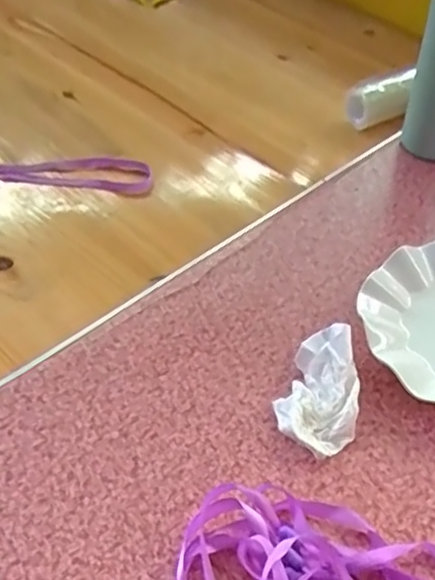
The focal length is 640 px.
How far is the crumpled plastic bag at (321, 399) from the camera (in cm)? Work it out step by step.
Opposite edges: (349, 325), (294, 441)
Real size ~ 9.7 cm
Size in the image = sqrt((349 - 294)**2 + (441 - 325)**2) = 128 px
Distance from the camera = focal length * real size / size in the image = 640 * 9.7 / 128 = 48.5 cm
